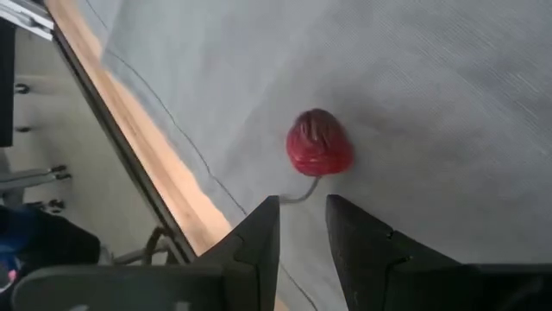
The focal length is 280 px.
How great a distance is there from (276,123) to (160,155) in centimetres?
9.5

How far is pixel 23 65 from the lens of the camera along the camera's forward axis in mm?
326

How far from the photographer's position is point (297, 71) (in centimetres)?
11.1

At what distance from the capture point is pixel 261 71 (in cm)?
12.1

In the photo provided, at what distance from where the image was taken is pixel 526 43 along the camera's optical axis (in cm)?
7.1

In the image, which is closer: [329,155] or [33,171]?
[329,155]

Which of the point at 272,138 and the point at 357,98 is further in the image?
the point at 272,138

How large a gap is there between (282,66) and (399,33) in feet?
0.149

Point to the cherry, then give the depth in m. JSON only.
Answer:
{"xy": [318, 142], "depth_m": 0.094}

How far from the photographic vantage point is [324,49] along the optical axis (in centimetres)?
10.3

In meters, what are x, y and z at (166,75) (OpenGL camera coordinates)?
(-0.064, 0.047, -0.162)

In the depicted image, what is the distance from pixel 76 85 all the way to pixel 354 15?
0.833ft

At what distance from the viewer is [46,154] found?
9.437ft

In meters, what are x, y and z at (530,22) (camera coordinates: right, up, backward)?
(0.064, 0.034, -0.070)

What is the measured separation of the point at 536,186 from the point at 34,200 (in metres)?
3.904

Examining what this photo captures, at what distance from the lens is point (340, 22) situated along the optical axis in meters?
0.097

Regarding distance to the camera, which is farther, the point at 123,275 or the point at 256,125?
the point at 256,125

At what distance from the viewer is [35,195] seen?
292.0cm
